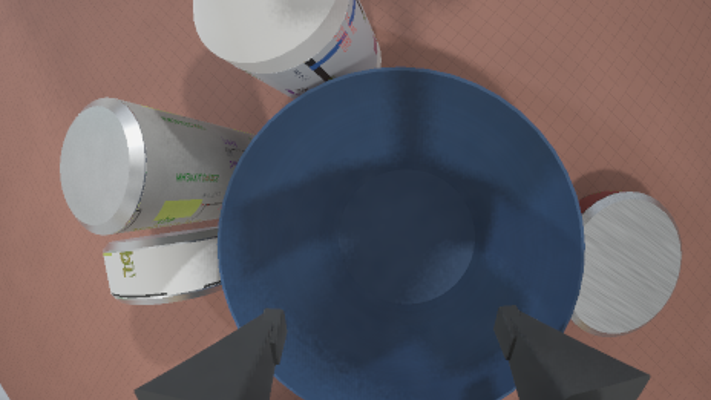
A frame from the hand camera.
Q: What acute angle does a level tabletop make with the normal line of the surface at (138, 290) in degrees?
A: 80 degrees.
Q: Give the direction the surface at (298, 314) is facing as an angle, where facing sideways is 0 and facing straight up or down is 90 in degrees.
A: 29 degrees.
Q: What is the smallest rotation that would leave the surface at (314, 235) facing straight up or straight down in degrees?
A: 54 degrees.
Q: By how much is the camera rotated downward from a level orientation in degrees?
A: 78 degrees.
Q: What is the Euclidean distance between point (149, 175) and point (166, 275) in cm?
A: 7.9cm.
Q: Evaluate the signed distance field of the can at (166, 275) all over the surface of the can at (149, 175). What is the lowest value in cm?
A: 0.6cm.
